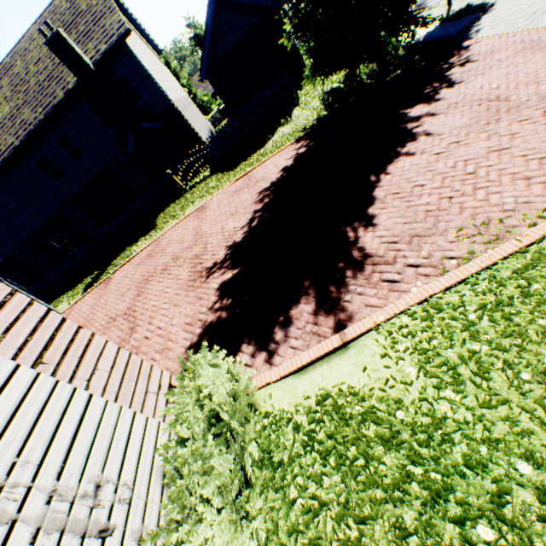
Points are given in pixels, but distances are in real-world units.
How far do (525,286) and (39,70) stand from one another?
24.1 metres

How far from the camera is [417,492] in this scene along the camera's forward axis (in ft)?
6.81

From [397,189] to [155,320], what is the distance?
6.62m

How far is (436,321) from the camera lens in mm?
3346

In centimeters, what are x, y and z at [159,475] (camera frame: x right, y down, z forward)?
(-115, 205, 276)

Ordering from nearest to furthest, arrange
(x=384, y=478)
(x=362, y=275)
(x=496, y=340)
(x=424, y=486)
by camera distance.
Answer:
(x=424, y=486), (x=384, y=478), (x=496, y=340), (x=362, y=275)

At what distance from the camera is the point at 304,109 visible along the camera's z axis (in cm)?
1359

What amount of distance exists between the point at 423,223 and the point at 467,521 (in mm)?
3897

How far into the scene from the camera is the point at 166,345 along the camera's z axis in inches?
241

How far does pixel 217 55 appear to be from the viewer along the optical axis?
15.2 metres

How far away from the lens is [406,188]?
5.53 meters

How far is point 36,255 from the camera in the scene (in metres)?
19.8

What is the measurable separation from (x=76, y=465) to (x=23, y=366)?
36.9 inches

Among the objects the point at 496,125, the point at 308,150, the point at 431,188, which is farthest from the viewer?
the point at 308,150

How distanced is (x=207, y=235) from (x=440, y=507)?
28.6 feet

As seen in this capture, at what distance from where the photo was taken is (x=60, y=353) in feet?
10.4

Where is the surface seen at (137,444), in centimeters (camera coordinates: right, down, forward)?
(-137, 173, 276)

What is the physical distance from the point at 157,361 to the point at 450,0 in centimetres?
2007

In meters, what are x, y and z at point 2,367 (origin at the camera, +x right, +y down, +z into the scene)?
(-2.18, 0.76, 2.20)

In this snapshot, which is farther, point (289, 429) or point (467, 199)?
point (467, 199)

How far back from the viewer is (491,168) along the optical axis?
4.74 m

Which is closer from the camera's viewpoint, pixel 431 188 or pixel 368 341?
pixel 368 341

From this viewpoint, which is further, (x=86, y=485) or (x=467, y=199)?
(x=467, y=199)
